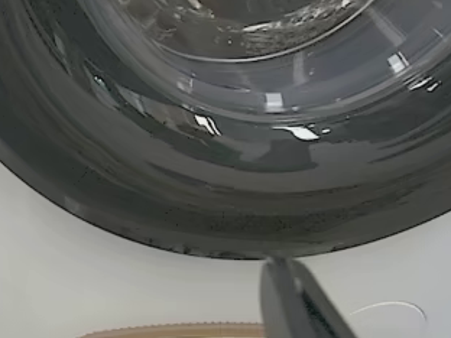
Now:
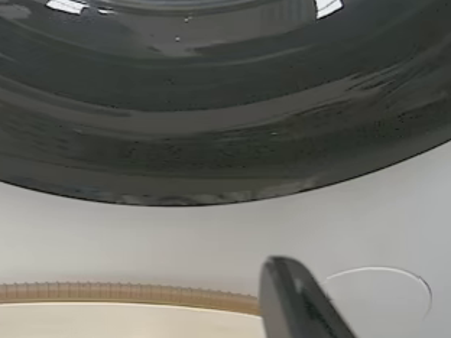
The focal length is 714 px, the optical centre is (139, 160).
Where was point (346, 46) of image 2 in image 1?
[396, 140]
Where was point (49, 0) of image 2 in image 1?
[192, 113]
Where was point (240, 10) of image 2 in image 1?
[320, 115]
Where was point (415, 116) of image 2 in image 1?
[440, 186]
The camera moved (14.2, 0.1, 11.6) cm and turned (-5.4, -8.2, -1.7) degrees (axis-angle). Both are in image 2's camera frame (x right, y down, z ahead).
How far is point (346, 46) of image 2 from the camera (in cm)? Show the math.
Same point in image 1: (396, 140)
Lens distortion: small
Without the rotation = (396, 140) rotated by (5.4, 8.2, 1.7) degrees = (522, 78)
Disparity in x = 522 - 346 = 176 px
Pixels from centre = 522 - 139 = 383 px
Depth = (focal length * move right - pixels from centre * move ahead) / disparity = (714 * 14.2 - 383 * 11.6) / 176 = (10138.8 - 4442.8) / 176 = 5696 / 176 = 32.4 cm
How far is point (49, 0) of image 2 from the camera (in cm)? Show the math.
Same point in image 1: (192, 113)
Lens distortion: small
Without the rotation = (192, 113) rotated by (5.4, 8.2, 1.7) degrees = (300, 46)
Disparity in x = 300 - 49 = 251 px
Pixels from centre = 300 - 139 = 161 px
Depth = (focal length * move right - pixels from centre * move ahead) / disparity = (714 * 14.2 - 161 * 11.6) / 251 = (10138.8 - 1867.6) / 251 = 8271.2 / 251 = 33.0 cm
